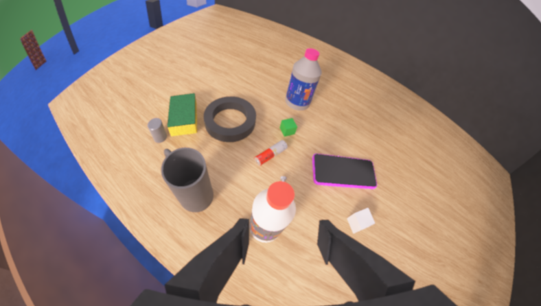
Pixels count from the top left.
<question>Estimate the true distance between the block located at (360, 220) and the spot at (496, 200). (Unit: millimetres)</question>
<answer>641 millimetres.</answer>
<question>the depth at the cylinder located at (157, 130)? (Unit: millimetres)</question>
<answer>396 millimetres.</answer>
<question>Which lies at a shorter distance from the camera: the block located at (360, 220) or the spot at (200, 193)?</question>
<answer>The spot at (200, 193).</answer>
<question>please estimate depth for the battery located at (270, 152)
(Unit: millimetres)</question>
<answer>428 millimetres.</answer>
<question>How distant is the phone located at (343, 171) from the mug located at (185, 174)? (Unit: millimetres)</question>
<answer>312 millimetres.</answer>
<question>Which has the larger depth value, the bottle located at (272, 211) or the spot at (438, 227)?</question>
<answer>The spot at (438, 227).</answer>
